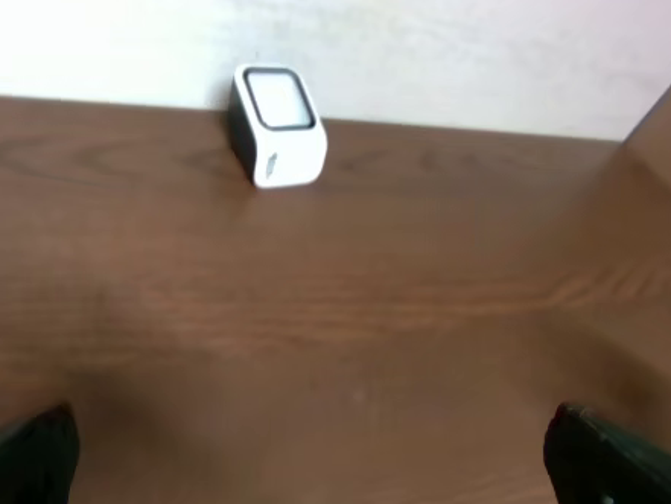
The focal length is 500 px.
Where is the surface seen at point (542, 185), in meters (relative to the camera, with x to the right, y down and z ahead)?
(0.320, -0.104, 0.785)

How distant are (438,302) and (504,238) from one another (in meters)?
0.179

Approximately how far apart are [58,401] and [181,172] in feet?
0.892

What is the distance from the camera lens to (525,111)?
847 mm

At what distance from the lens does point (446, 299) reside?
533 mm

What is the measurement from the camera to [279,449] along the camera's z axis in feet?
1.178

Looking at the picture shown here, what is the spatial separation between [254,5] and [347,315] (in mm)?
358

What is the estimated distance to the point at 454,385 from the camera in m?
0.455

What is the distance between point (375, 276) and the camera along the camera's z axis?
20.44 inches

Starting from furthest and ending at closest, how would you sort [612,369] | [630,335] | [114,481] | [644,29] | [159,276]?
[644,29], [630,335], [612,369], [159,276], [114,481]

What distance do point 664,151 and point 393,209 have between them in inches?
26.15

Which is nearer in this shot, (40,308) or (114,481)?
(114,481)

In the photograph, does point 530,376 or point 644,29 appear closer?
point 530,376

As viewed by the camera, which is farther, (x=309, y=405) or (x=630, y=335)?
(x=630, y=335)

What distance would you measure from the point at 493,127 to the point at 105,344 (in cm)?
71.0

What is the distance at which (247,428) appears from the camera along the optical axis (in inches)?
14.21

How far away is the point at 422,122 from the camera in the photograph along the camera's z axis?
0.775m

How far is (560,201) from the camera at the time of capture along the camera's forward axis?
0.769 metres

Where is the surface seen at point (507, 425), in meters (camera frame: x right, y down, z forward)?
(0.152, 0.154, 0.446)

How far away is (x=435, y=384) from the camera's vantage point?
0.450 metres

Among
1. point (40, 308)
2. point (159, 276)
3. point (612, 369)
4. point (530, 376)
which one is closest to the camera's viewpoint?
point (40, 308)

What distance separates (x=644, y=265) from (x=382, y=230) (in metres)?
0.415

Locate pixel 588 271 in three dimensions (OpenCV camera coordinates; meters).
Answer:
(0.329, 0.026, 0.663)
